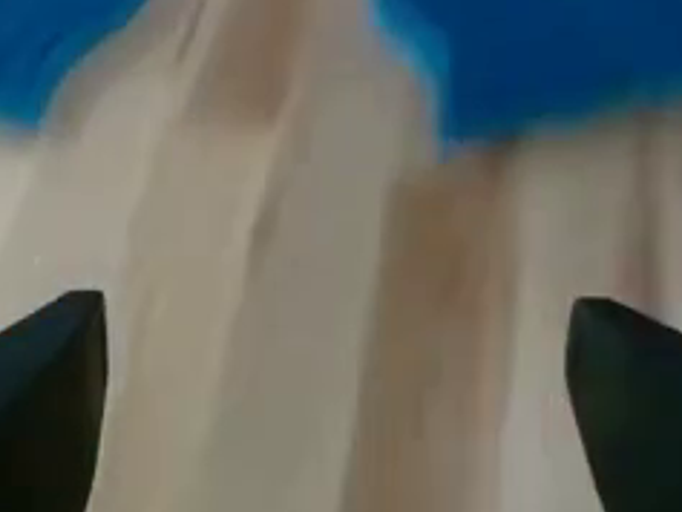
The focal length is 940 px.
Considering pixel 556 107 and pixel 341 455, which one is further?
pixel 556 107

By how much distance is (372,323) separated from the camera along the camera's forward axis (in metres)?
0.296

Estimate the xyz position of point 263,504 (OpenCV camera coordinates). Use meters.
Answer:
(-0.023, 0.070, 0.269)

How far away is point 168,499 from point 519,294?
0.123 metres

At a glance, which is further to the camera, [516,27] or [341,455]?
[516,27]

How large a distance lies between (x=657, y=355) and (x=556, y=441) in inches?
7.29

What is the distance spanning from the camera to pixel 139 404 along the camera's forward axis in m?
0.290

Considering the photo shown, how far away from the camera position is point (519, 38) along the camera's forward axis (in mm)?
334

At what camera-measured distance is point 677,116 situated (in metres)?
0.328

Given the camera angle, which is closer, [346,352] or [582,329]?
[582,329]

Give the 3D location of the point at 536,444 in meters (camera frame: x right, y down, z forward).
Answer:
(0.054, 0.052, 0.271)

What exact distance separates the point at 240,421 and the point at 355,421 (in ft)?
0.114

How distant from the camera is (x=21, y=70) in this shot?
14.01 inches

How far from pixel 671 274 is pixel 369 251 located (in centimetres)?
9.3

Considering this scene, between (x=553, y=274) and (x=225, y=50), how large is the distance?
0.523 feet

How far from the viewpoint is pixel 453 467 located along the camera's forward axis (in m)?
0.270

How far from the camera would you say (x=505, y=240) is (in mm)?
308

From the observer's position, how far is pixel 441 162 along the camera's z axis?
328 millimetres

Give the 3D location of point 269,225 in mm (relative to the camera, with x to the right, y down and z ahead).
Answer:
(-25, -11, 321)

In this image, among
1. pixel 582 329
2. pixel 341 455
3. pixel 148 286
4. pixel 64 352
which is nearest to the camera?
pixel 64 352

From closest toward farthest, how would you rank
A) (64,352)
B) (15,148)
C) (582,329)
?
(64,352) → (582,329) → (15,148)

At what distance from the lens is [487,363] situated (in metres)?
0.285

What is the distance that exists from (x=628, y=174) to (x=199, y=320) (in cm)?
15.0
